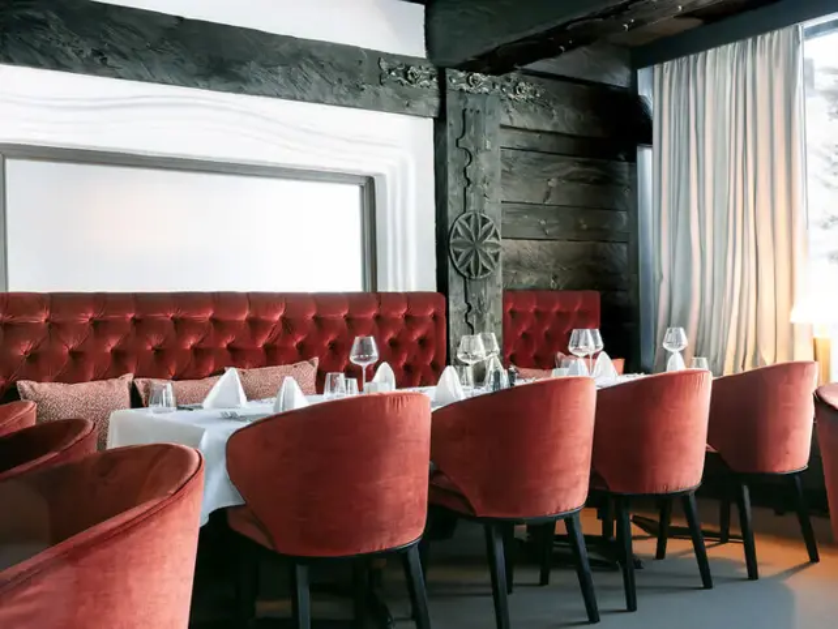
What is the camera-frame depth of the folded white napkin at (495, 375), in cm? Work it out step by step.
Edge pixels: (496, 355), (496, 390)
True span across the view ~ 14.9 cm
Span in the image = 390 - 355 = 35 px
Focal length ~ 930 px
Distance from the camera = focal length * true span / span in the image = 930 * 14.9 / 35 = 395.9 cm
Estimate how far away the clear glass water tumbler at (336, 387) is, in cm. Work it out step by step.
Edge pixels: (334, 372), (334, 398)
True span across the view ~ 9.8 cm
Span in the image = 398 - 372 = 26 px
Distance from the camera = focal length * true span / span in the image = 930 * 9.8 / 26 = 350.5 cm
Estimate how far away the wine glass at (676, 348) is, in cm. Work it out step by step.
Edge pixels: (674, 326), (674, 370)
True span across the view ~ 21.7 cm
Span in the image = 370 - 326 = 44 px
Distance from the camera = focal length * true span / span in the image = 930 * 21.7 / 44 = 458.7 cm
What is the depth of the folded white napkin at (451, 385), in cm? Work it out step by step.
Edge pixels: (446, 365), (458, 401)
True span across the view ~ 14.5 cm
Span in the image = sqrt((458 - 446)**2 + (401 - 365)**2) = 38 px
Distance from the camera = focal length * true span / span in the image = 930 * 14.5 / 38 = 354.9 cm
